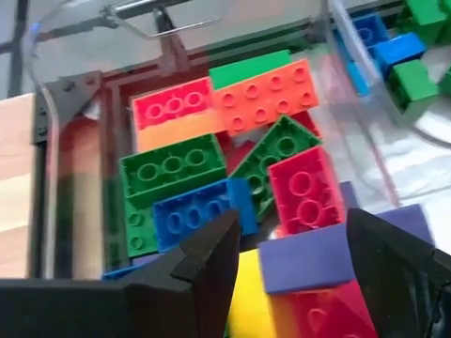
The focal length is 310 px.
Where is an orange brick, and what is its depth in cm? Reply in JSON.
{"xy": [276, 93], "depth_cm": 20.2}
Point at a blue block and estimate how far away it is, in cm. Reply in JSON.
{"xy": [182, 212], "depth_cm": 18.8}
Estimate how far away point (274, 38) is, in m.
0.27
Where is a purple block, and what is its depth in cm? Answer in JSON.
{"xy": [305, 258], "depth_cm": 13.5}
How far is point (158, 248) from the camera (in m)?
0.19
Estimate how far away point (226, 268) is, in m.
0.09
